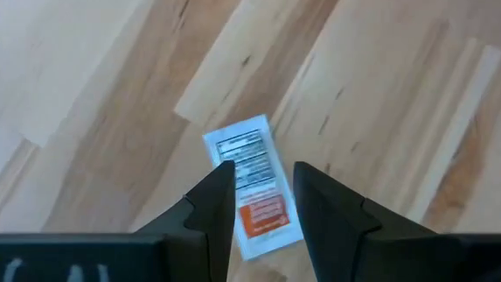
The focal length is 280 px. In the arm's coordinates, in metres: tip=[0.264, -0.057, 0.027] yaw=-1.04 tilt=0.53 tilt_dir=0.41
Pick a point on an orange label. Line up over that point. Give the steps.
Orange label: pixel (264, 216)
Going straight down, the gripper lands at: (260, 176)
Gap right in the image ≈ 0.002 m
Gap up in the image ≈ -0.019 m
Image right, in the arm's axes = (cos(yaw), sin(yaw)) = (cos(-1.04), sin(-1.04)) = (0.506, -0.862)
Image up, in the arm's axes = (-sin(yaw), cos(yaw)) = (0.862, 0.506)
Move = gap right × image right + gap up × image up = 0.002 × (0.506, -0.862) + (-0.019) × (0.862, 0.506) = (-0.015, -0.011) m
Goal = tip + move = (0.264, -0.057) + (-0.015, -0.011) = (0.249, -0.068) m
Length of the move = √((-0.015)² + (-0.011)²) = 0.019 m
Lined up before the move (within 0.02 m)? 0.019 < 0.02, so yes
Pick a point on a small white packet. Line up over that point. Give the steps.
Small white packet: pixel (239, 143)
Going straight down, the gripper lands at: (260, 176)
Gap right in the image ≈ -0.009 m
Gap up in the image ≈ 0.016 m
Image right, in the arm's axes = (cos(yaw), sin(yaw)) = (cos(-1.04), sin(-1.04)) = (0.506, -0.862)
Image up, in the arm's axes = (-sin(yaw), cos(yaw)) = (0.862, 0.506)
Move = gap right × image right + gap up × image up = -0.009 × (0.506, -0.862) + 0.016 × (0.862, 0.506) = (0.009, 0.016) m
Goal = tip + move = (0.264, -0.057) + (0.009, 0.016) = (0.273, -0.041) m
Length of the move = √(0.009² + 0.016²) = 0.018 m
Lined up before the move (within 0.02 m)? 0.018 < 0.02, so yes
